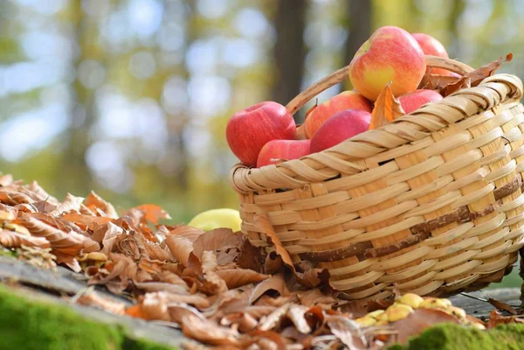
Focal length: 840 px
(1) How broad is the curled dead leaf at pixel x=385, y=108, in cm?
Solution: 2.9 cm
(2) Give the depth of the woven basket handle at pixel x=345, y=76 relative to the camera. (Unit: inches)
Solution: 39.4 in
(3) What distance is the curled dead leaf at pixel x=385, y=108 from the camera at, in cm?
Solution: 82.5 cm
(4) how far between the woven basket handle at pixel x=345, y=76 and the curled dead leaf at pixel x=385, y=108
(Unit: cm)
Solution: 18.4 cm
